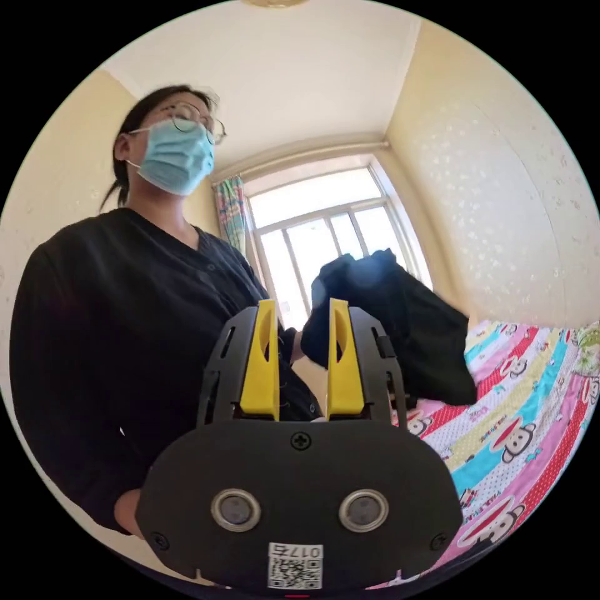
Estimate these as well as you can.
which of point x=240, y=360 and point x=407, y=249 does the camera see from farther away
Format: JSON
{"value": "point x=407, y=249"}
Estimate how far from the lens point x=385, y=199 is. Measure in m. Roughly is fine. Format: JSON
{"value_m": 1.7}
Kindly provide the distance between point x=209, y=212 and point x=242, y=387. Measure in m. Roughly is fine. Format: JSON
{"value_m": 2.0}
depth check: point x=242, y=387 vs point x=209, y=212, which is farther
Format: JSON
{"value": "point x=209, y=212"}
